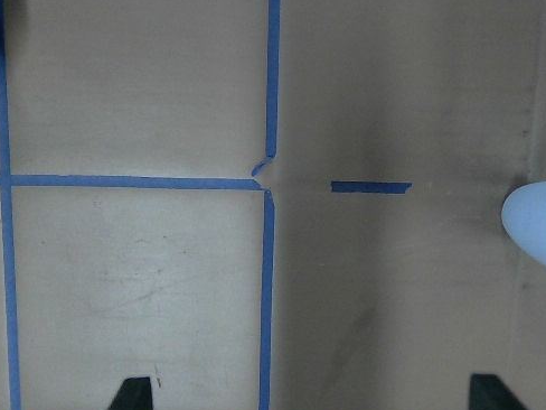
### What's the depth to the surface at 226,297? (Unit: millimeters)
490 mm

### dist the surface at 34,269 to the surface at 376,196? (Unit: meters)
0.324 m

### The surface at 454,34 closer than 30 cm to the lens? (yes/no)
no

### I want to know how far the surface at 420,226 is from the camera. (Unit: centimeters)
48.1 cm

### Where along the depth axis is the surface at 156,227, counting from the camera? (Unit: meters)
0.478 m

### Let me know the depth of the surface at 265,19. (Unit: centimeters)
44.8 cm

